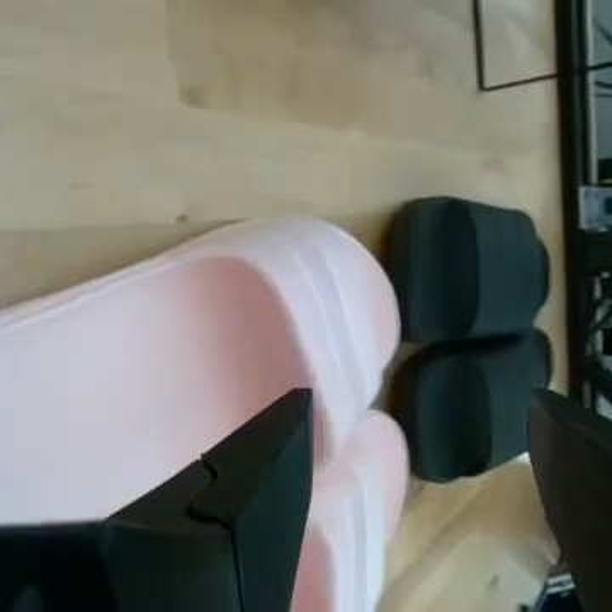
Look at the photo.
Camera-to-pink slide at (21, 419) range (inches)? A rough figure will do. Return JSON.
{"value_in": 6}

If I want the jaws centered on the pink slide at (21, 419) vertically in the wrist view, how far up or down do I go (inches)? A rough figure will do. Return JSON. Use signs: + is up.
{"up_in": -1}

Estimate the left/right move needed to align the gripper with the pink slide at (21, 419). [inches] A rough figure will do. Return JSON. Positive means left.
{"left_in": 4}

